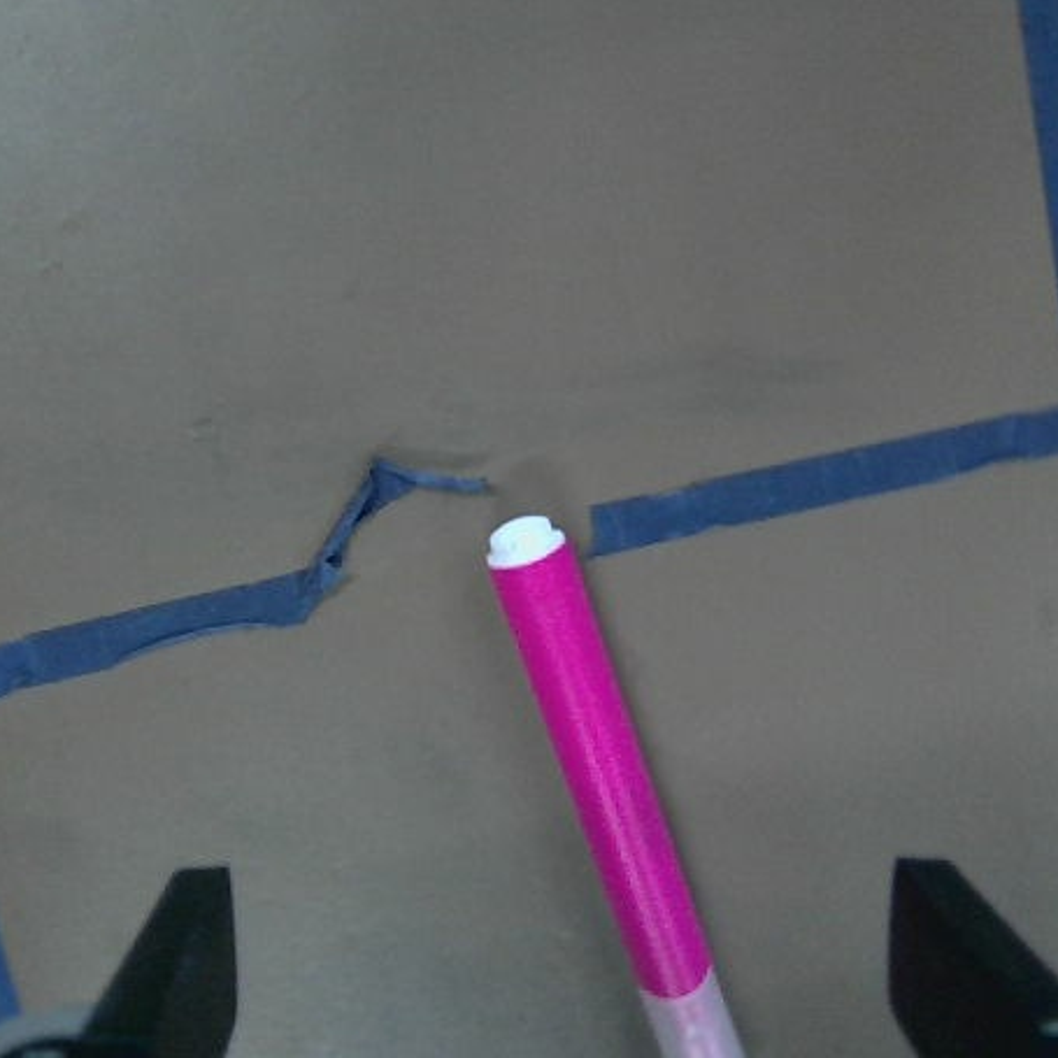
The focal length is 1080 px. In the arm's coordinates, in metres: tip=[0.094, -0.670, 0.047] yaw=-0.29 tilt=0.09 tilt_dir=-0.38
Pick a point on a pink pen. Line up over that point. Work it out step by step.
Pink pen: at (531, 559)
Where the gripper would land: (514, 766)
Offset right in the image ≈ 0.001 m
Offset up in the image ≈ 0.044 m
Image right, in the arm's axes = (cos(yaw), sin(yaw)) = (cos(-0.29), sin(-0.29)) = (0.958, -0.286)
Image up, in the arm's axes = (-sin(yaw), cos(yaw)) = (0.286, 0.958)
Move = offset right × image right + offset up × image up = 0.001 × (0.958, -0.286) + 0.044 × (0.286, 0.958) = (0.014, 0.042) m
New position = tip + move = (0.094, -0.670) + (0.014, 0.042) = (0.108, -0.628) m
Length of the move = √(0.014² + 0.042²) = 0.044 m
Lined up already (within 0.02 m)? 0.044 ≥ 0.02, so no
